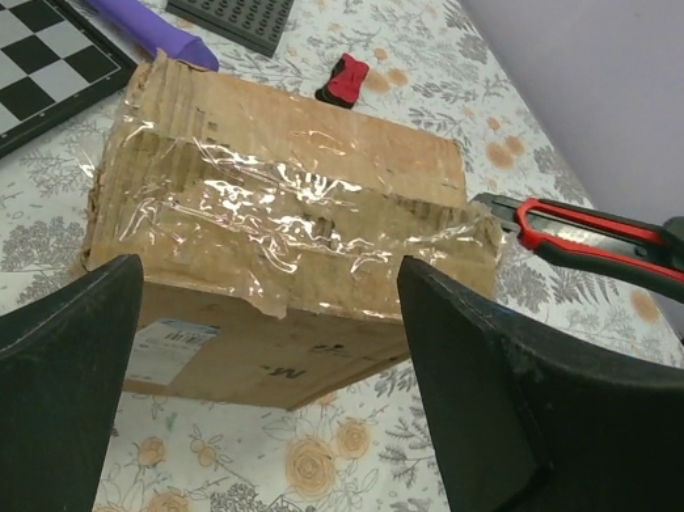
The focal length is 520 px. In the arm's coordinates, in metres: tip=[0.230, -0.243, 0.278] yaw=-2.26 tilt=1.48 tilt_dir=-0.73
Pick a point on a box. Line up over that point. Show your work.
Box: pixel (273, 208)
Spot straight below the gripper: (130, 429)
Error right in the image ≈ 0.010 m
Error up in the image ≈ 0.038 m
Image right, in the arm's axes = (cos(yaw), sin(yaw)) = (cos(-2.26), sin(-2.26)) = (-0.636, -0.772)
Image up, in the arm's axes = (-sin(yaw), cos(yaw)) = (0.772, -0.636)
Move = error right × image right + error up × image up = 0.010 × (-0.636, -0.772) + 0.038 × (0.772, -0.636) = (0.023, -0.032) m
Target = tip + move = (0.230, -0.243) + (0.023, -0.032) = (0.253, -0.275) m
Length of the move = √(0.023² + (-0.032)²) = 0.039 m
Lined up already (within 0.02 m)? 0.039 ≥ 0.02, so no
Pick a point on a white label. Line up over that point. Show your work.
White label: pixel (168, 343)
Spot straight below the gripper: (130, 429)
Error right in the image ≈ -0.006 m, ignoring height (the point only appears right of the landing spot because of the viewpoint)
Error up in the image ≈ 0.014 m
Image right, in the arm's axes = (cos(yaw), sin(yaw)) = (cos(-2.26), sin(-2.26)) = (-0.636, -0.772)
Image up, in the arm's axes = (-sin(yaw), cos(yaw)) = (0.772, -0.636)
Move = error right × image right + error up × image up = -0.006 × (-0.636, -0.772) + 0.014 × (0.772, -0.636) = (0.015, -0.004) m
Target = tip + move = (0.230, -0.243) + (0.015, -0.004) = (0.245, -0.247) m
Length of the move = √(0.015² + (-0.004)²) = 0.016 m
Lined up already (within 0.02 m)? 0.016 < 0.02, so yes
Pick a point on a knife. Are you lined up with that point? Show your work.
Knife: pixel (657, 258)
Spot straight below the gripper: (130, 429)
Error right in the image ≈ 0.223 m
Error up in the image ≈ 0.058 m
Image right, in the arm's axes = (cos(yaw), sin(yaw)) = (cos(-2.26), sin(-2.26)) = (-0.636, -0.772)
Image up, in the arm's axes = (-sin(yaw), cos(yaw)) = (0.772, -0.636)
Move = error right × image right + error up × image up = 0.223 × (-0.636, -0.772) + 0.058 × (0.772, -0.636) = (-0.097, -0.209) m
Target = tip + move = (0.230, -0.243) + (-0.097, -0.209) = (0.133, -0.452) m
Length of the move = √((-0.097)² + (-0.209)²) = 0.230 m
Lined up (within 0.02 m)? 0.230 ≥ 0.02, so no
